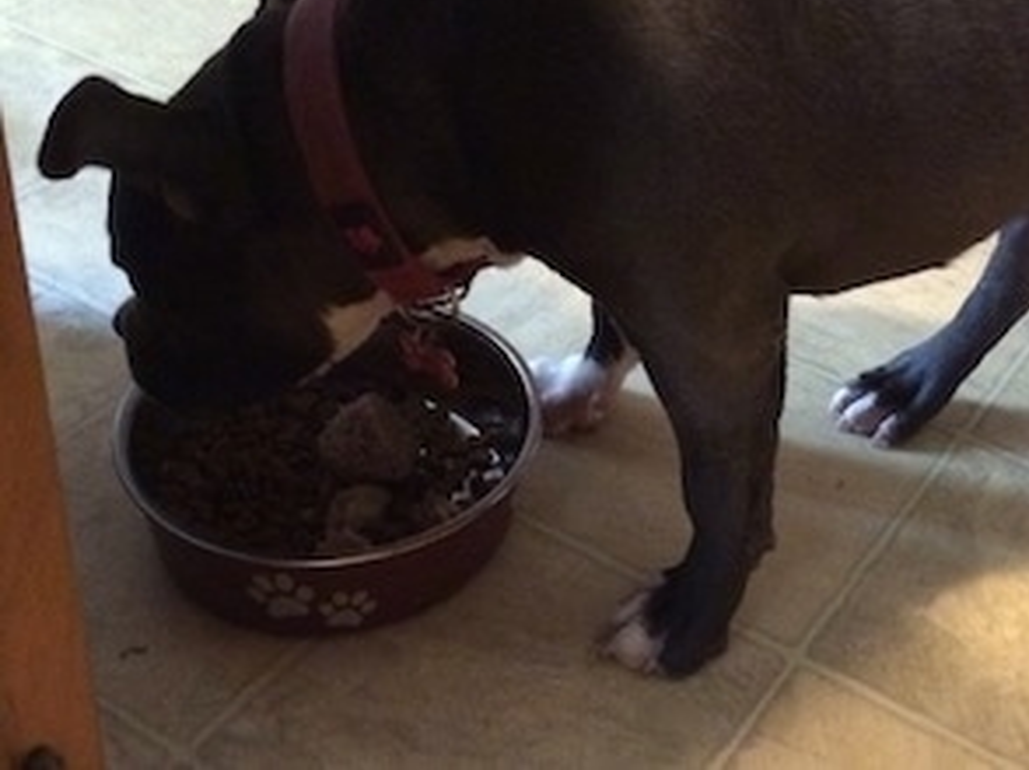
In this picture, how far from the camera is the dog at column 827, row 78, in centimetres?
128 centimetres
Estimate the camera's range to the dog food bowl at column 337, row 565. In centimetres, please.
138 centimetres
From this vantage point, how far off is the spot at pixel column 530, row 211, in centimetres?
128 centimetres
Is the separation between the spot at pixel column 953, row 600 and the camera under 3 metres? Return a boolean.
True
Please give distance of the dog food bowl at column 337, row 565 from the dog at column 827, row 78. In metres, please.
0.36 metres
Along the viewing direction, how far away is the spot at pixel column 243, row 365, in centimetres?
134 centimetres
